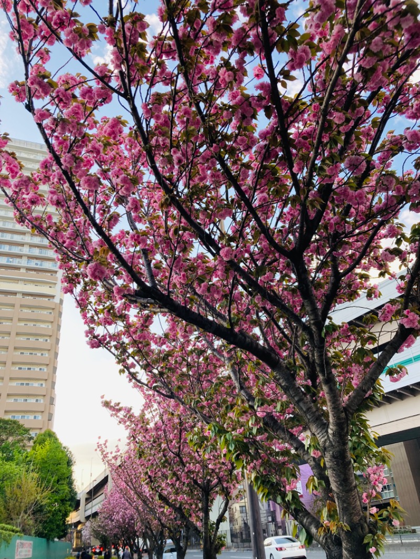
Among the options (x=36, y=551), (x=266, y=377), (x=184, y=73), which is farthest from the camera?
(x=36, y=551)

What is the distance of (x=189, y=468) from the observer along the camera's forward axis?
956cm

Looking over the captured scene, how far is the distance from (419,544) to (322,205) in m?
19.8

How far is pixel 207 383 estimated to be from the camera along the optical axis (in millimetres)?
8492

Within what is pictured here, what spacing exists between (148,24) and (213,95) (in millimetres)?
797

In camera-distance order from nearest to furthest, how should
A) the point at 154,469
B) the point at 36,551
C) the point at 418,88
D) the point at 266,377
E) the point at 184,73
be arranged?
the point at 184,73 < the point at 418,88 < the point at 266,377 < the point at 154,469 < the point at 36,551

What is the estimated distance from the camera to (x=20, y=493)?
84.3 ft

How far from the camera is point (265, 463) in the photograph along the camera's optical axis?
5.06m

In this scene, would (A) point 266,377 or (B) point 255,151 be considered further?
(A) point 266,377

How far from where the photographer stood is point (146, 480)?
11.3 metres

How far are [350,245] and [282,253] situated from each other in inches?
67.1

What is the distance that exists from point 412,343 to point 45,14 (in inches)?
204

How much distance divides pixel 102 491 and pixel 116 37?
89.6m

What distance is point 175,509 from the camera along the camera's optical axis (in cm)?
998

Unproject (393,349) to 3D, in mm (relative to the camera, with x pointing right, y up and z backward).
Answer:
(1918, -733, -4004)

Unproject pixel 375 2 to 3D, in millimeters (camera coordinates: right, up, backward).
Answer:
(1160, 1944, -2684)

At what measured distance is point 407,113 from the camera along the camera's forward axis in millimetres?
3861

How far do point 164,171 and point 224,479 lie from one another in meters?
7.72

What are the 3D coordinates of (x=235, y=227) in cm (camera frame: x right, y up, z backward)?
(35, 71, -522)

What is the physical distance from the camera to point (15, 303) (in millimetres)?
64000

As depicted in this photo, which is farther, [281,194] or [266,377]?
[266,377]

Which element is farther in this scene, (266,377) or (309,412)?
(266,377)

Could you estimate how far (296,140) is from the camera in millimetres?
3979
